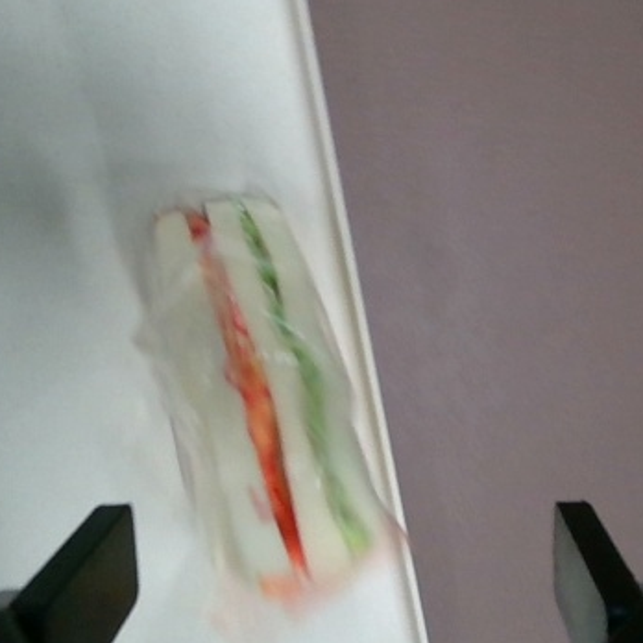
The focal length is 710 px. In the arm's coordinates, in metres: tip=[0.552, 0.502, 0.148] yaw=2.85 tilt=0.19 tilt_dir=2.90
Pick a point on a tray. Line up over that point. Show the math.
Tray: pixel (32, 61)
Going straight down, the gripper lands at: (313, 366)
Gap right in the picture ≈ -0.099 m
Gap up in the picture ≈ 0.118 m
Picture right, in the arm's axes = (cos(yaw), sin(yaw)) = (cos(2.85), sin(2.85)) = (-0.958, 0.287)
Picture up, in the arm's axes = (-sin(yaw), cos(yaw)) = (-0.287, -0.958)
Move = gap right * picture right + gap up * picture up = -0.099 * (-0.958, 0.287) + 0.118 * (-0.287, -0.958) = (0.061, -0.141) m
New position = tip + move = (0.552, 0.502) + (0.061, -0.141) = (0.613, 0.361) m
Distance to move = sqrt(0.061^2 + (-0.141)^2) = 0.154 m
Lined up already (within 0.02 m)? 0.154 >= 0.02, so no
